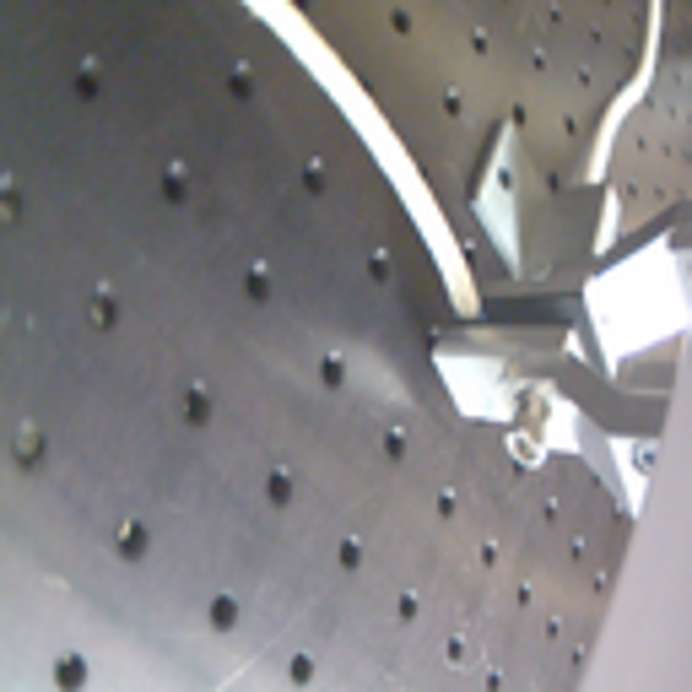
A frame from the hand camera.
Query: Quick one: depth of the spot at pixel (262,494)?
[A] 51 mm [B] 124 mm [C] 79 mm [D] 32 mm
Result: B
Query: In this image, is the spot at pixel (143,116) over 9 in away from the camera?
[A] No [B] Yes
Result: A
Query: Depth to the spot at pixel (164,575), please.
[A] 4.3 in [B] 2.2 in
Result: A
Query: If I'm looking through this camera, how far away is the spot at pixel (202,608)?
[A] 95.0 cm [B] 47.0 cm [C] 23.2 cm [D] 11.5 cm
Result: D
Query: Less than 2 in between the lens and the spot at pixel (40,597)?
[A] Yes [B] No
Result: B
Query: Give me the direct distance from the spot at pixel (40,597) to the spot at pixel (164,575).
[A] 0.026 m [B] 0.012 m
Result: A
